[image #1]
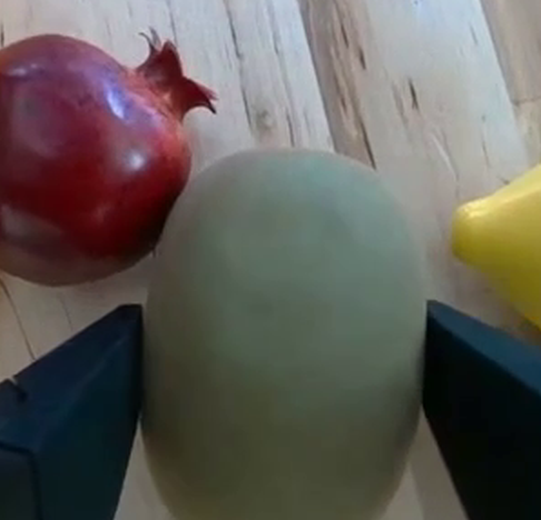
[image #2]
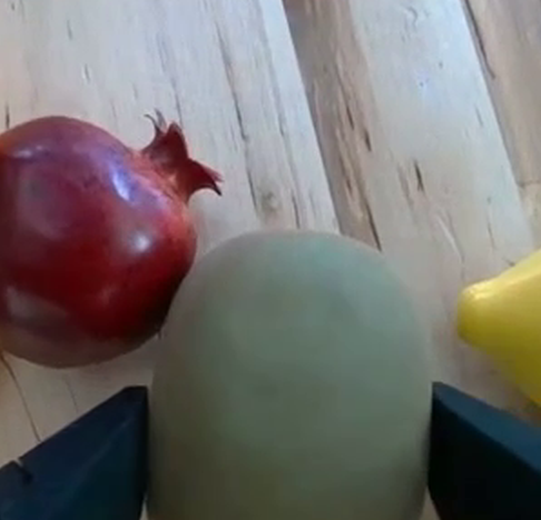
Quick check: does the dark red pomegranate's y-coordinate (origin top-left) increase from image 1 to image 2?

yes

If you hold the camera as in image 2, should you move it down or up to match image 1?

down

